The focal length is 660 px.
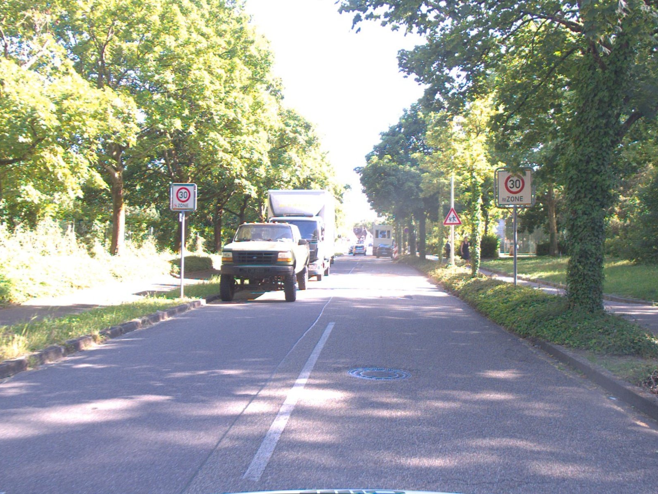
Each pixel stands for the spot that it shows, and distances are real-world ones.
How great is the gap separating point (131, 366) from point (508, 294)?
9.80 meters

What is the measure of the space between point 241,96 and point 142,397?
17.4 metres

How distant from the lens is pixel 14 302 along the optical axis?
1507 cm

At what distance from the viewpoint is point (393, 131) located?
47.6 m

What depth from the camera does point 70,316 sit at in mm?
12458

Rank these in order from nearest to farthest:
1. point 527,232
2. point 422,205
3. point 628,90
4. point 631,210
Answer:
point 628,90 < point 631,210 < point 422,205 < point 527,232

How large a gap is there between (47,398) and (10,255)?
39.0ft

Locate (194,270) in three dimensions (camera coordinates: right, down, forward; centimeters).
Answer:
(-616, 103, 3019)

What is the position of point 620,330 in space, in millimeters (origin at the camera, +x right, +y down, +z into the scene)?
(4376, 1192, 10049)

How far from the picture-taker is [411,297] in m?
19.4

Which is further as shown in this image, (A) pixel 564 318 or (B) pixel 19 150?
(B) pixel 19 150

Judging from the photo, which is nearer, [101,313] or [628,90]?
[628,90]

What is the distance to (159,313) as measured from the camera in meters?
13.5

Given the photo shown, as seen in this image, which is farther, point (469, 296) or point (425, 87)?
point (469, 296)

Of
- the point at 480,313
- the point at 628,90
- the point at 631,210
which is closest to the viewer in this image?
the point at 628,90

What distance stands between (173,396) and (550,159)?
9583mm

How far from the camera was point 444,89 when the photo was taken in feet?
44.8

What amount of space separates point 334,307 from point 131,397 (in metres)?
9.66

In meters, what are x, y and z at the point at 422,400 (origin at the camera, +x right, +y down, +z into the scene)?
(0.93, 1.47, 6.69)

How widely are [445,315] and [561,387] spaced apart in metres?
7.36

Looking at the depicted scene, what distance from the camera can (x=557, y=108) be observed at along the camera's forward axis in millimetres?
13362

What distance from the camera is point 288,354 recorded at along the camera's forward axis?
913 centimetres

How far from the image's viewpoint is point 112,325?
11.4 metres
